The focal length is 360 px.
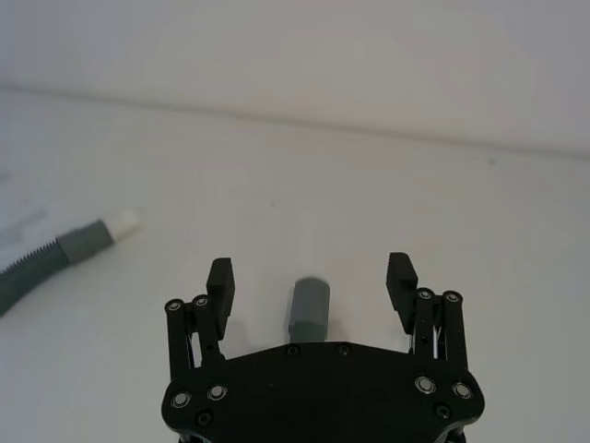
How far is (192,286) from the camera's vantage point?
0.276 meters

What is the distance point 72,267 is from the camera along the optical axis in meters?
0.286

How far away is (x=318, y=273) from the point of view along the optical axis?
286 millimetres

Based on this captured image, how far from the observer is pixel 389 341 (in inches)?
9.67
